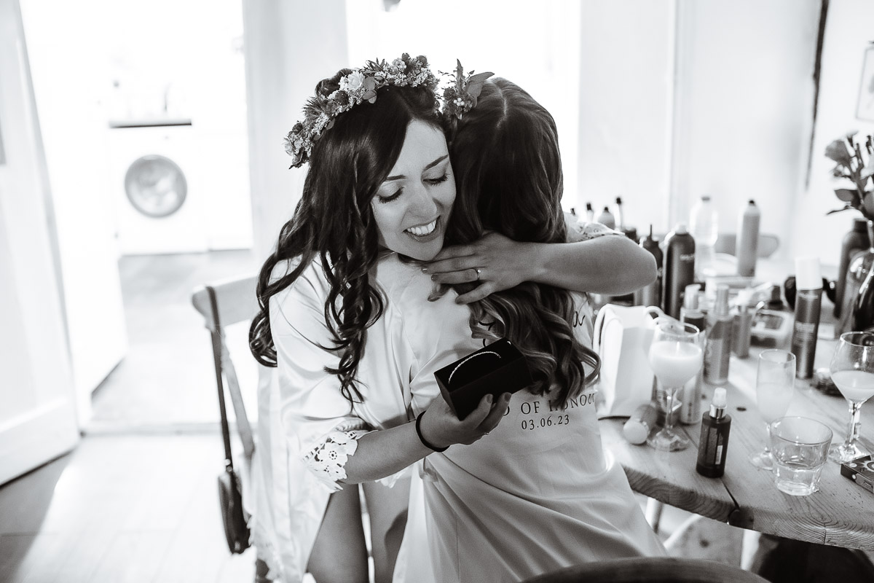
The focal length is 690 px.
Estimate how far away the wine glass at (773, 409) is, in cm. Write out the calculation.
Opposite edges: (779, 349), (765, 469)
True size ≈ 22.8 cm
Apparent size = √((779 − 765)² + (469 − 349)²) = 121 px
Depth = focal length × true size / apparent size = 690 × 22.8 / 121 = 130.0 cm
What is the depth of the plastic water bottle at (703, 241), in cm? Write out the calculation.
Opposite edges: (702, 195), (702, 277)
True size ≈ 28.6 cm
Apparent size = 277 − 195 = 82 px
Depth = focal length × true size / apparent size = 690 × 28.6 / 82 = 240.7 cm
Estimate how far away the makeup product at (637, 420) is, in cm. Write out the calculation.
Opposite edges: (654, 402), (628, 442)
True size ≈ 9.1 cm
Apparent size = √((654 − 628)² + (442 − 402)²) = 48 px
Depth = focal length × true size / apparent size = 690 × 9.1 / 48 = 130.8 cm
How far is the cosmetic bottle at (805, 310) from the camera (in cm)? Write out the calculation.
Opposite edges: (810, 256), (804, 379)
True size ≈ 27.9 cm
Apparent size = √((810 − 804)² + (379 − 256)²) = 123 px
Depth = focal length × true size / apparent size = 690 × 27.9 / 123 = 156.5 cm
